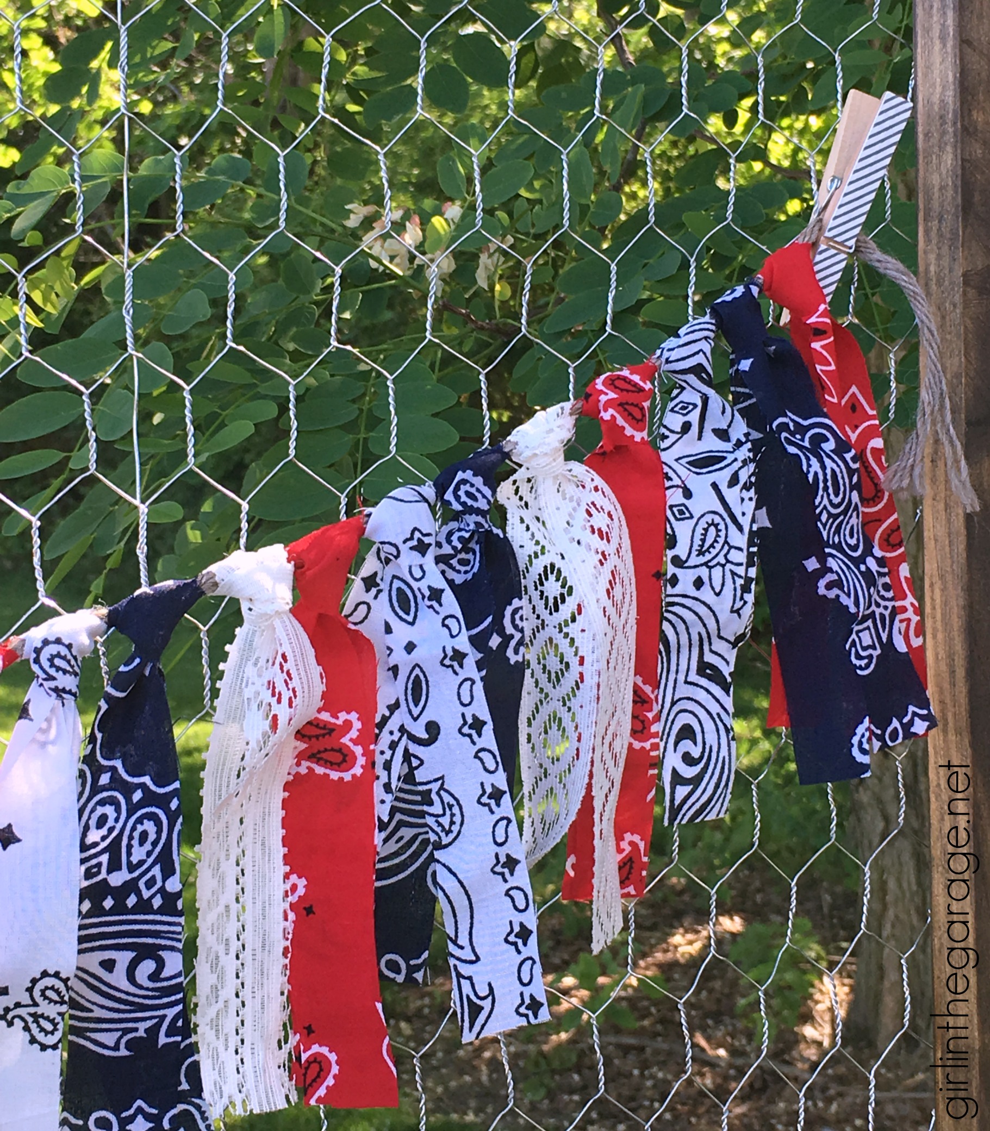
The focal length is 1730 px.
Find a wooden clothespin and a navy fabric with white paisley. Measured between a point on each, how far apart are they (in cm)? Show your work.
Wooden clothespin: pixel (855, 176), depth: about 61.2 cm
Navy fabric with white paisley: pixel (817, 561), depth: about 57.6 cm
Difference in the image plane: about 13.7 cm
Depth difference = 61.2 - 57.6 = 3.6 cm
Straight-line distance = sqrt(difference in the image plane^2 + depth difference^2) = sqrt(13.7^2 + 3.6^2) = 14.2 cm
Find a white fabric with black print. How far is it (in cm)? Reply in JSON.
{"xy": [448, 769], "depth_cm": 52.6}
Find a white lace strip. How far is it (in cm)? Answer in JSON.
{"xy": [250, 841], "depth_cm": 50.9}
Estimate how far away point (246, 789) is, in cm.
50.7
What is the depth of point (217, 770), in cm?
50.3
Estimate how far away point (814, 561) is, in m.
0.576
